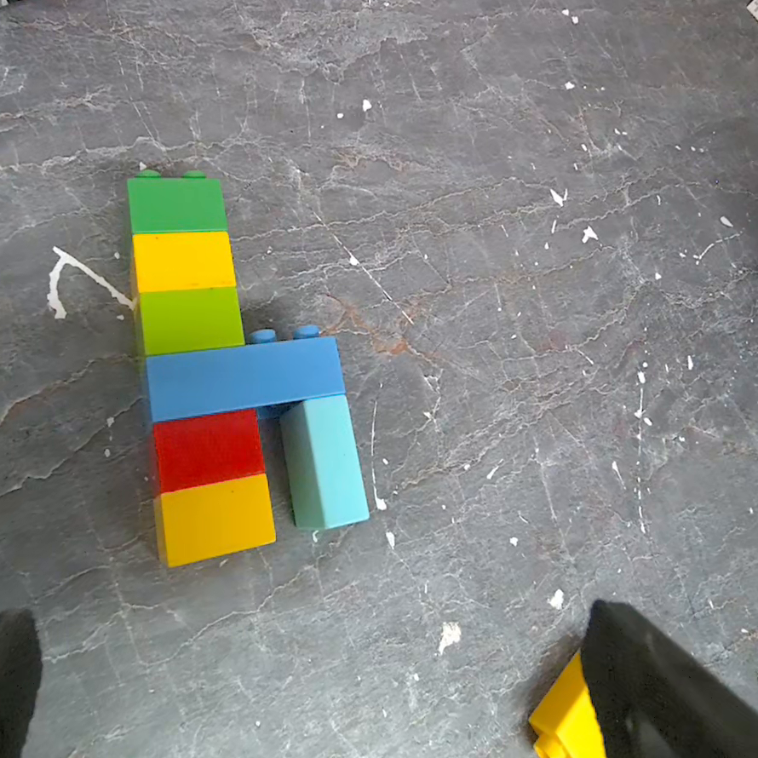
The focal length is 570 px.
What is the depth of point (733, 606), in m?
0.26
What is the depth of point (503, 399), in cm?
25.0
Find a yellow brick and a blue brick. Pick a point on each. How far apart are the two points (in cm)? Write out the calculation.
Yellow brick: pixel (215, 519), depth: about 16.7 cm
Blue brick: pixel (317, 426), depth: about 18.5 cm
Offset across the image: about 3.7 cm
Depth offset = 18.5 - 16.7 = 1.8 cm
Total distance = sqrt(offset across the image^2 + depth offset^2) = sqrt(3.7^2 + 1.8^2) = 4.1 cm
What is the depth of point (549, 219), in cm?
29.2
